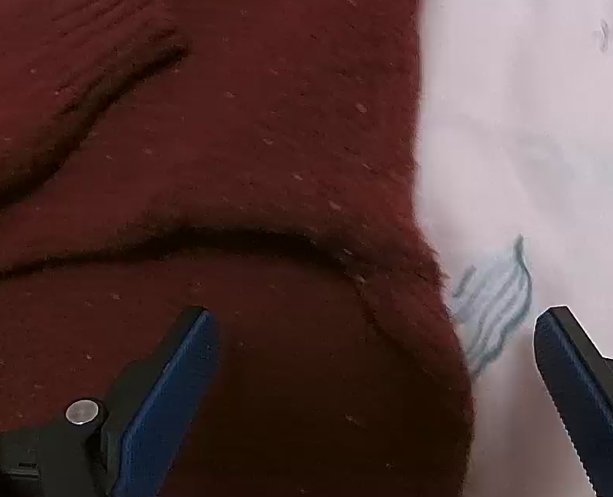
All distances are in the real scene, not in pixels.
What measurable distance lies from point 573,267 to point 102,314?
161 mm

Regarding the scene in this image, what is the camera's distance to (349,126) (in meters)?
0.143

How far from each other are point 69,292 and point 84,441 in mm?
108

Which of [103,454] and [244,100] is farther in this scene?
[244,100]

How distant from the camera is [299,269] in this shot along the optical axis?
0.146 metres

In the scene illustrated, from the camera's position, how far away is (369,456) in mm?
129

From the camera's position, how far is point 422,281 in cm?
13.3

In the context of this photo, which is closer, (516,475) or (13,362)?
(516,475)

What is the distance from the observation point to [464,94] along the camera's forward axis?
6.10 inches

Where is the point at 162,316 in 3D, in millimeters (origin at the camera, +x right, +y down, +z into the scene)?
(-49, 24, 155)

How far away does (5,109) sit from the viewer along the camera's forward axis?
0.615 feet

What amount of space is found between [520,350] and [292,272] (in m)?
0.074

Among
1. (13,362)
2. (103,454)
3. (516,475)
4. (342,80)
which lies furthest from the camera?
(13,362)

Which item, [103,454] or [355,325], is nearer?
[103,454]

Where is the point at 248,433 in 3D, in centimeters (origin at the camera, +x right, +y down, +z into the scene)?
(-1.9, 5.8, 14.0)

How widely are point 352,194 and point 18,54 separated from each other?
0.192 metres

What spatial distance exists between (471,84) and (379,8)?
4.3cm

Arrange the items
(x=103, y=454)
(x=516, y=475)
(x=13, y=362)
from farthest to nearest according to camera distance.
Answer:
(x=13, y=362) → (x=516, y=475) → (x=103, y=454)

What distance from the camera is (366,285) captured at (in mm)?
137

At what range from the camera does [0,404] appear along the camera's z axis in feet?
0.544

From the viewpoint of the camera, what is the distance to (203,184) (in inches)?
6.04

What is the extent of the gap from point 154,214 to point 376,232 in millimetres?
75

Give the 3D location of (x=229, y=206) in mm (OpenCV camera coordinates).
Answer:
(-24, -13, 148)
